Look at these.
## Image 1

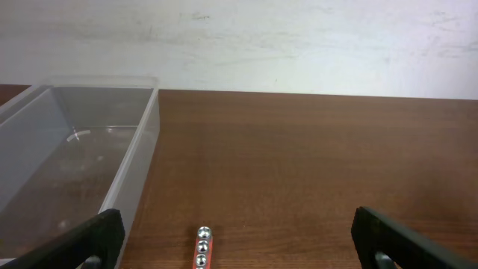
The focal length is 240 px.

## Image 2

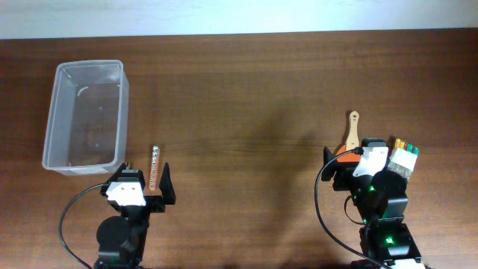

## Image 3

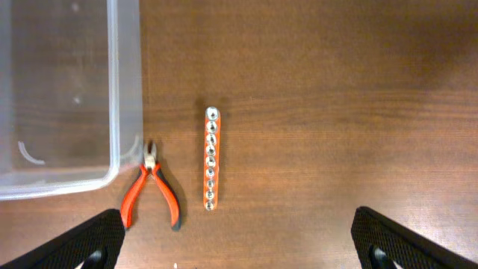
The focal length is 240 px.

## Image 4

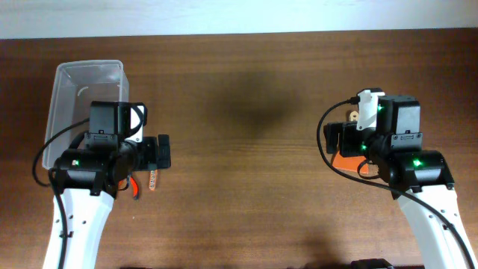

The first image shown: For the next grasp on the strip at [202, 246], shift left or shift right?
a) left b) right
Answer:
a) left
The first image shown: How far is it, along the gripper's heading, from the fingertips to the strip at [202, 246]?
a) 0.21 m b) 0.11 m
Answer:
b) 0.11 m
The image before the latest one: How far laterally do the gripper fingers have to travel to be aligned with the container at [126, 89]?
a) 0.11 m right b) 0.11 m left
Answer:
b) 0.11 m left
